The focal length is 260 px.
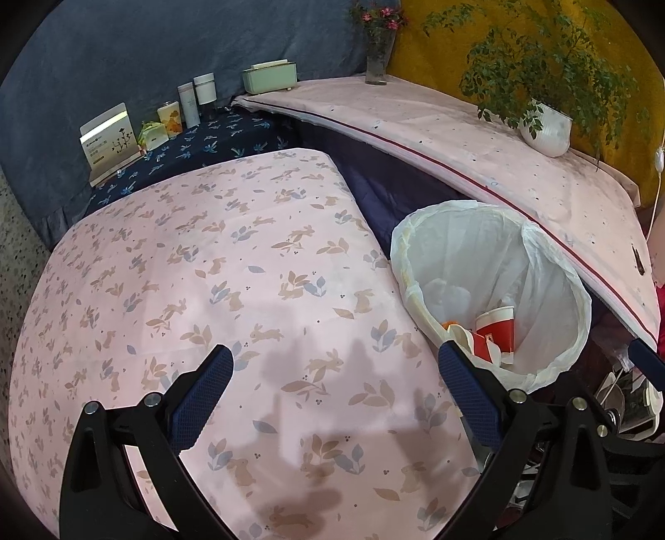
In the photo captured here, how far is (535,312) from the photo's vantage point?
272 mm

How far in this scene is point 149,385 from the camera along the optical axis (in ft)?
0.554

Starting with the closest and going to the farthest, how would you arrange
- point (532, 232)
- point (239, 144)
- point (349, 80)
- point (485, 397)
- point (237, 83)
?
1. point (485, 397)
2. point (532, 232)
3. point (239, 144)
4. point (237, 83)
5. point (349, 80)

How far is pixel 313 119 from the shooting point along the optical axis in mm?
530

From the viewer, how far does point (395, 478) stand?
12.9 cm

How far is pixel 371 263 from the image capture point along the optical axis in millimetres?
253

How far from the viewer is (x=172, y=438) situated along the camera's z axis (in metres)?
0.054

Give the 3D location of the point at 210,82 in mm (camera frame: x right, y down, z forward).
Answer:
(-470, -714, 695)

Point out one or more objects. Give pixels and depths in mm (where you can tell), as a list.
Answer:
- red paper cups [496,330]: 316 mm
- trash bin [420,249]

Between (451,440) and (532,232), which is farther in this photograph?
(532,232)

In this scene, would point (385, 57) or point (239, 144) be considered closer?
point (239, 144)

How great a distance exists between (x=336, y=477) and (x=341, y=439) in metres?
0.030

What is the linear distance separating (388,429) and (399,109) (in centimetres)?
69.1

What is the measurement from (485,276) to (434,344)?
23.3 centimetres

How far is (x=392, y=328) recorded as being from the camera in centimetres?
20.5

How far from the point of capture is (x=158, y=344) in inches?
7.73

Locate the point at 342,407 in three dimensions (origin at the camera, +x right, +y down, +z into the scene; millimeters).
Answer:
(6, 101, 168)

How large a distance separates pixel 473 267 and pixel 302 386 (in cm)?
32.3
